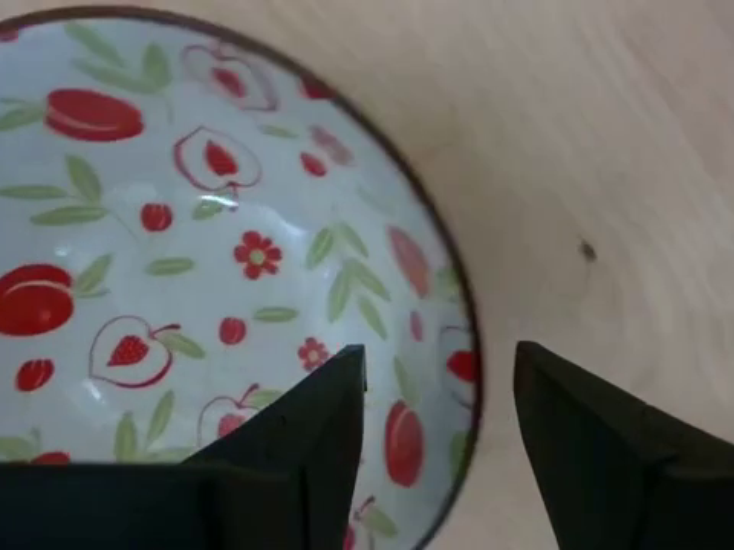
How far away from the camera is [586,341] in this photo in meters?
0.134

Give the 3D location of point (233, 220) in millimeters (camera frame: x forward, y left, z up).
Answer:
(128, 34, 14)

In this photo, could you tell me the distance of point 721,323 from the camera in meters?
0.128

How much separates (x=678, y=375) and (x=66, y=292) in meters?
0.163

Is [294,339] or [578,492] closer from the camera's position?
[578,492]

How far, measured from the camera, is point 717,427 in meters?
0.135

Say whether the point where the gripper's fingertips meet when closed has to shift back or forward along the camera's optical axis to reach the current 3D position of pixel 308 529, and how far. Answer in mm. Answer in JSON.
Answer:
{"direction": "back", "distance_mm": 48}

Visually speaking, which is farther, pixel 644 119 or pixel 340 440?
pixel 644 119

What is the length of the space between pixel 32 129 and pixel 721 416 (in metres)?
0.183

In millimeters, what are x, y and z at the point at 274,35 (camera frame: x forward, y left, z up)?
(125, 23, 60)

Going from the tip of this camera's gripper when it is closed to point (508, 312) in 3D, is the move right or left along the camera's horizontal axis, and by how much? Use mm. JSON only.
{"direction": "right", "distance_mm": 24}

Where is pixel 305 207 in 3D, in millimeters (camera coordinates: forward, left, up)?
(122, 15, 17)

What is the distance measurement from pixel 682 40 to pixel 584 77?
0.024 metres

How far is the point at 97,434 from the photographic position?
12.8 centimetres

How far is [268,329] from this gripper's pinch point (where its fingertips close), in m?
0.049

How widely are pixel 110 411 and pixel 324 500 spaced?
0.086 metres

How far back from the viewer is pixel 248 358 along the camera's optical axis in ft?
0.447

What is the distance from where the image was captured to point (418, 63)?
123 mm

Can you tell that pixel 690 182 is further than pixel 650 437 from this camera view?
Yes

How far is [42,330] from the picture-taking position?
0.122 metres

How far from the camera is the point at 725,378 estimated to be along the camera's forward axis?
131 millimetres

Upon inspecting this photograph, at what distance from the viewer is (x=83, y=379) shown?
0.127 meters

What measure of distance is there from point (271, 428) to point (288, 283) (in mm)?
68

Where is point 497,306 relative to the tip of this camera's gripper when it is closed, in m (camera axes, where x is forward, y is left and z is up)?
(0.026, -0.021, 0.010)
